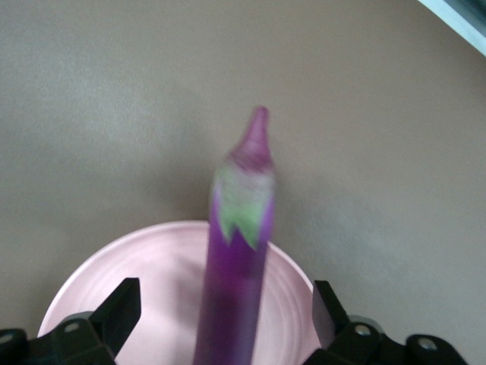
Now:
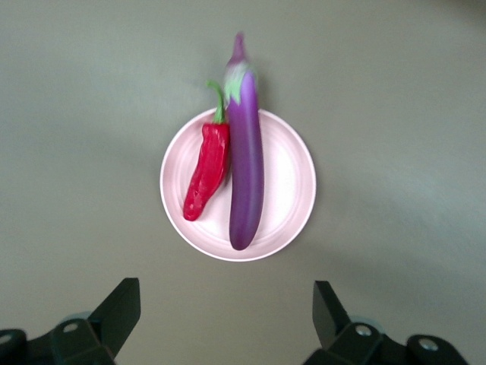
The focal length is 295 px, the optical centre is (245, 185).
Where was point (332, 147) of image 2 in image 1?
[346, 289]
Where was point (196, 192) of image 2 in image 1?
out of view
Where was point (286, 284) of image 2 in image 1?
out of view
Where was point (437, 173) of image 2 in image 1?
[473, 332]
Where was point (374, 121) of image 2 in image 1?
[408, 255]
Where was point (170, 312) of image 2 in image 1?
out of view
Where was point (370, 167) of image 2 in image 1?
[393, 320]
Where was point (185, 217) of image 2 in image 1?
out of view
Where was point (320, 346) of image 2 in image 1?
on the gripper
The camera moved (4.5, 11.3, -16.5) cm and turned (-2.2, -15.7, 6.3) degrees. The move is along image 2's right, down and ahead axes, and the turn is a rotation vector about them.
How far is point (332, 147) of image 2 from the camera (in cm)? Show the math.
Same point in image 1: (346, 289)
Lens distortion: small
With the camera's turn undone = (346, 289) rotated by (2.2, 15.7, -6.3) degrees = (459, 273)
Shift in x = 459 - 332 = 127 px
Pixels from centre = 459 - 245 = 214 px
Depth = (focal length · move right - pixels from centre · move ahead) / shift = (295 · 4.5 - 214 · (-16.5)) / 127 = (1327.5 - (-3531)) / 127 = 4858.5 / 127 = 38.3 cm
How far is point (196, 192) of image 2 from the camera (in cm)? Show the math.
Same point in image 1: out of view, so can't triangulate
Estimated depth ≈ 36.8 cm
